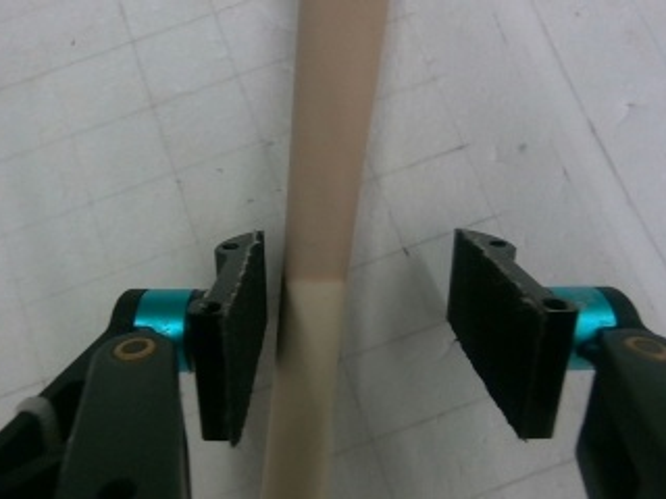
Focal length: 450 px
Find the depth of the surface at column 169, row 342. 6.2 centimetres
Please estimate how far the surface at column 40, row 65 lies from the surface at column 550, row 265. 14.1 centimetres
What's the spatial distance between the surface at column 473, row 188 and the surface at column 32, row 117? 11.6 centimetres
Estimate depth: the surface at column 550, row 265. 10.8 centimetres
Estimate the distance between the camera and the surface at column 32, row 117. 11.5 centimetres
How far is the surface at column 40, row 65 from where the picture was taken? 11.8 centimetres
